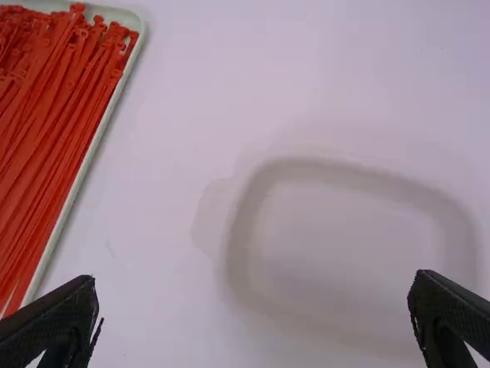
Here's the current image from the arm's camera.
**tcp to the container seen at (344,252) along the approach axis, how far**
approx. 14.6cm

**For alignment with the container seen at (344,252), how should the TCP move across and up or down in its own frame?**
7.5cm right and 10.7cm down

